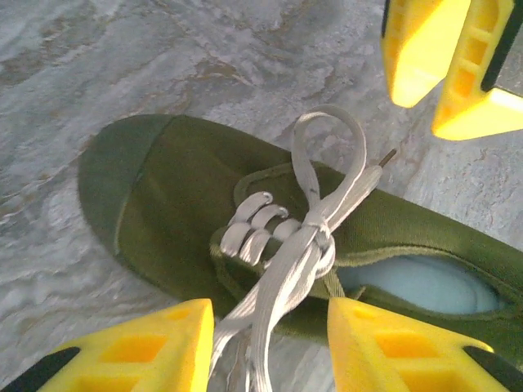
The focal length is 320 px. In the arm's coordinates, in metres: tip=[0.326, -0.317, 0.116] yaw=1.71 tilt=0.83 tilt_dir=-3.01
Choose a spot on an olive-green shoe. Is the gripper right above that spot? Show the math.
Olive-green shoe: at (166, 181)
Going straight down, the gripper lands at: (268, 319)
Offset right in the picture ≈ -0.056 m
Offset up in the picture ≈ 0.069 m
Picture right, in the arm's axes = (cos(yaw), sin(yaw)) = (cos(1.71), sin(1.71)) = (-0.139, 0.990)
Picture up, in the arm's axes = (-sin(yaw), cos(yaw)) = (-0.990, -0.139)
Move = offset right × picture right + offset up × picture up = -0.056 × (-0.139, 0.990) + 0.069 × (-0.990, -0.139) = (-0.061, -0.065) m
New position = tip + move = (0.326, -0.317) + (-0.061, -0.065) = (0.265, -0.382) m
Distance to move = √((-0.061)² + (-0.065)²) = 0.089 m
Lined up (within 0.02 m)? 0.089 ≥ 0.02, so no
